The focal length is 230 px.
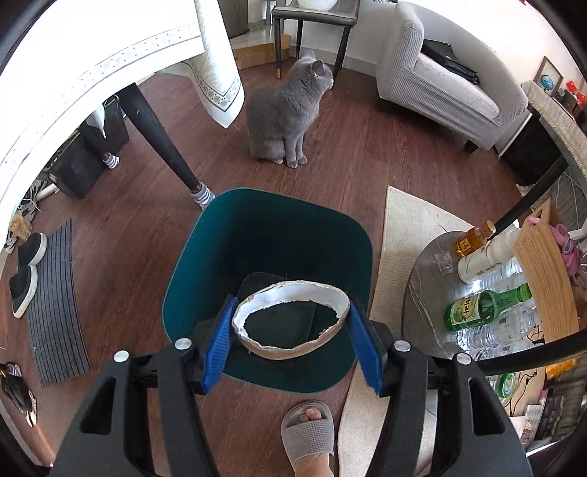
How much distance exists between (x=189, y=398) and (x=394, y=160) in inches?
35.41

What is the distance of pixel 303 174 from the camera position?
2.240 feet

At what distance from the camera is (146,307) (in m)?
0.469

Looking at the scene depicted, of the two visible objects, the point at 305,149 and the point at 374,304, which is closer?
the point at 374,304

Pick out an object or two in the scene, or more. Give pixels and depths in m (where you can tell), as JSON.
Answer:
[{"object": "armchair", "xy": [440, 88], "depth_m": 0.620}, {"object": "black leg", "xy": [158, 136], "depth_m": 0.335}, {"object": "grey cat", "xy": [286, 114], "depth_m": 0.505}, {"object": "open teal trash bin", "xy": [183, 294], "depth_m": 0.258}, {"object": "torn paper cup ring", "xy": [257, 312]}]

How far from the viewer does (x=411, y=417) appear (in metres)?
0.041

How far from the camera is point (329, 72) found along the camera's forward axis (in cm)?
41.6

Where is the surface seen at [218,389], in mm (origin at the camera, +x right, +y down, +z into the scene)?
(-162, 326, 407)

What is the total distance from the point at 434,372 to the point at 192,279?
0.282 m

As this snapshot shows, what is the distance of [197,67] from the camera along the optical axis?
9.53 inches

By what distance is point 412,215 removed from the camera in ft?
2.127

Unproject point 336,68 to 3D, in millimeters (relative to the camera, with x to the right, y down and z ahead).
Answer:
(230, -881, 873)

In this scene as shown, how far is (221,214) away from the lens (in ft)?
0.997

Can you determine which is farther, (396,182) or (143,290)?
(396,182)

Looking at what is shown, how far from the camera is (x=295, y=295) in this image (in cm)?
12.1

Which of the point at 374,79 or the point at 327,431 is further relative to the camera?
the point at 374,79

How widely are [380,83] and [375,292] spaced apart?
2.953 feet

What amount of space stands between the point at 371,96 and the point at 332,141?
566 millimetres
